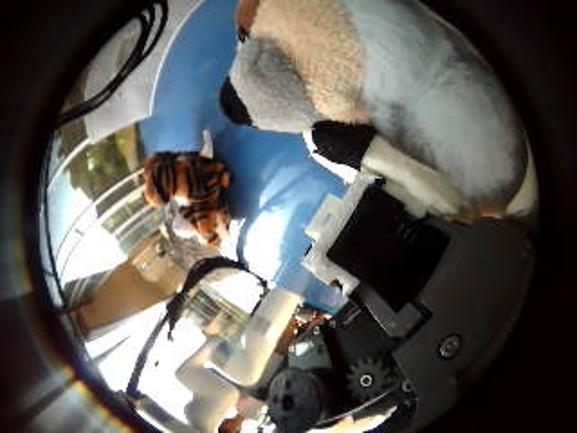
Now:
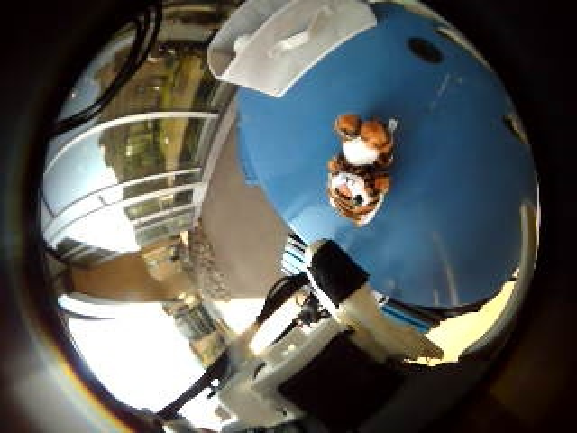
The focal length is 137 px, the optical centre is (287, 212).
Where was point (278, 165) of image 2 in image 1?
hidden
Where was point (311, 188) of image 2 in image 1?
hidden
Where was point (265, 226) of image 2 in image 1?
hidden
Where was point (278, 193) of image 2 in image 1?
hidden
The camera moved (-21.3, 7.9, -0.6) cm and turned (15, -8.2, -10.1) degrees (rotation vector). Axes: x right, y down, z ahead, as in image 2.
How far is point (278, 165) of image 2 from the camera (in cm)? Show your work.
In image 1: hidden, so can't triangulate
Depth by eye ≈ 35.0 cm
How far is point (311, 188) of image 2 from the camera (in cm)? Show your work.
In image 1: hidden, so can't triangulate
Depth by eye ≈ 30.9 cm
